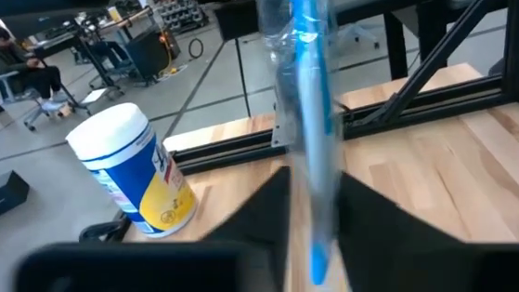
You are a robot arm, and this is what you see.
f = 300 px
Query: What's the camera depth reading for the round canister?
Result: 44.7 cm, roughly.
Query: Depth of the black frame rail from the viewer?
Result: The black frame rail sits about 63.5 cm away.
Query: What's the span of the round canister along its longest direction?
Result: around 23.1 cm
